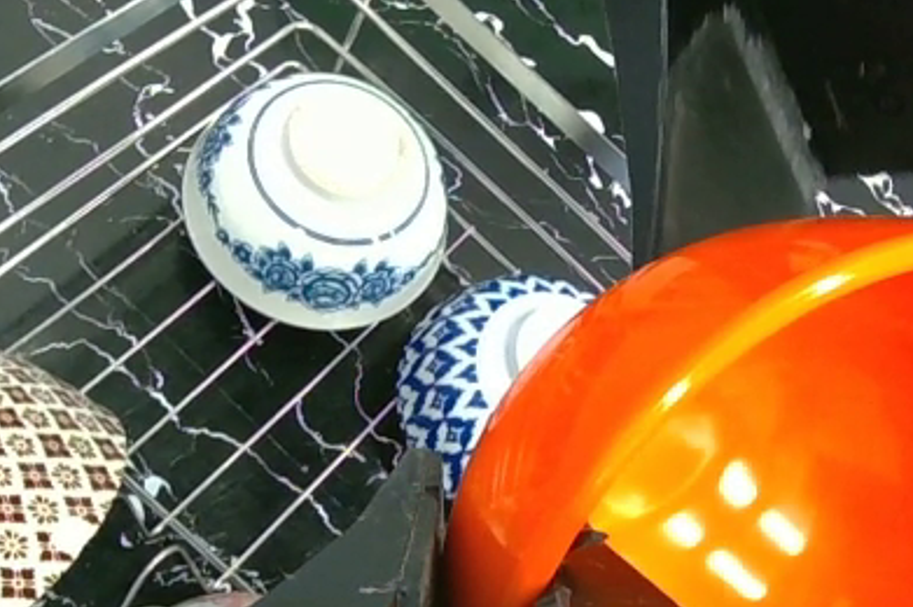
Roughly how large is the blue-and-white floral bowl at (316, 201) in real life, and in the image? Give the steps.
Real size ~ 10.9 cm
Edge pixels: (183, 201), (444, 201)
Apparent size = 444 - 183 = 261 px
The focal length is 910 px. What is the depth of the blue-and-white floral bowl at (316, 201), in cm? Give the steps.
Distance = focal length * real size / apparent size = 910 * 10.9 / 261 = 38.0 cm
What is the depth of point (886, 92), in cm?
18.1
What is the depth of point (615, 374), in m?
0.10
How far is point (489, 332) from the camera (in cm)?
37.2
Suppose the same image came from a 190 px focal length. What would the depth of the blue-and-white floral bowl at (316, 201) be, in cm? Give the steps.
Distance = focal length * real size / apparent size = 190 * 10.9 / 261 = 7.9 cm
